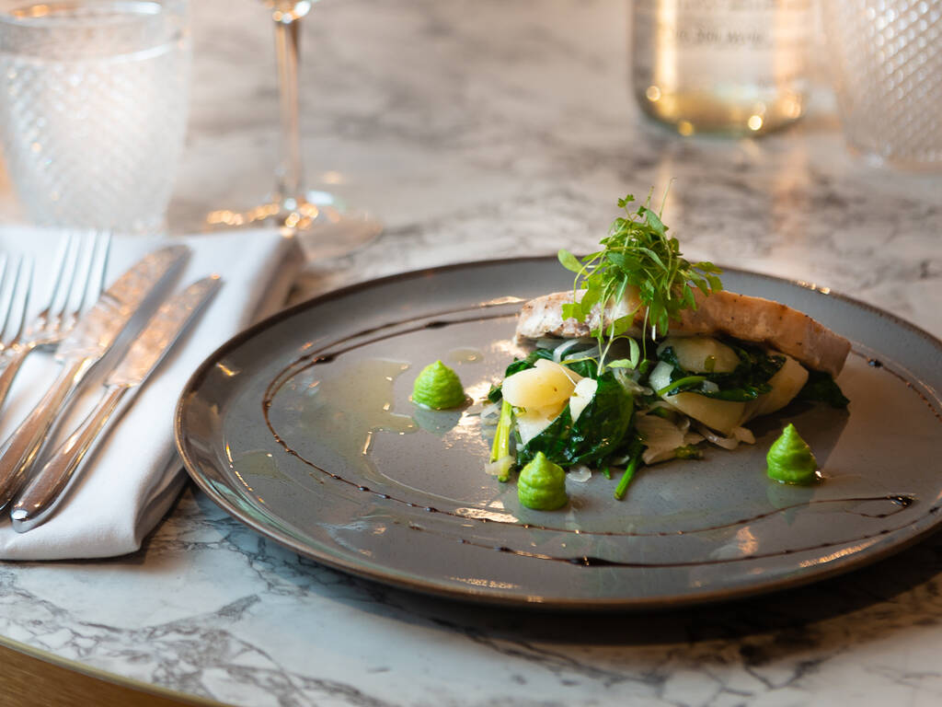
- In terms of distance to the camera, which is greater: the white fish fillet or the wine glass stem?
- the wine glass stem
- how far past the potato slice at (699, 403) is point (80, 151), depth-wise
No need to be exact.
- 192 mm
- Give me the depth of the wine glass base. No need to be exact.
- 768 mm
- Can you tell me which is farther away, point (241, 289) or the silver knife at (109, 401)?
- point (241, 289)
